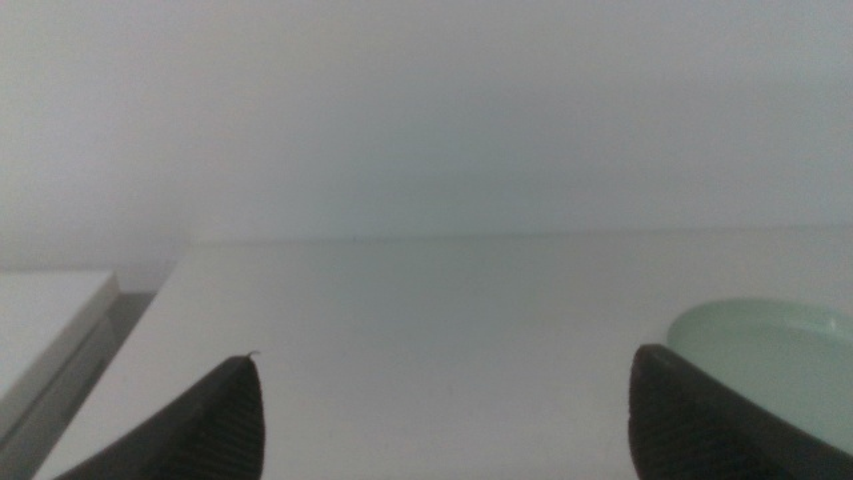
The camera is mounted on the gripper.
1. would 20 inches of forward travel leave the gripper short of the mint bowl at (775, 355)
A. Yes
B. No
B
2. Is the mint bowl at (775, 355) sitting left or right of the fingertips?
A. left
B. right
B
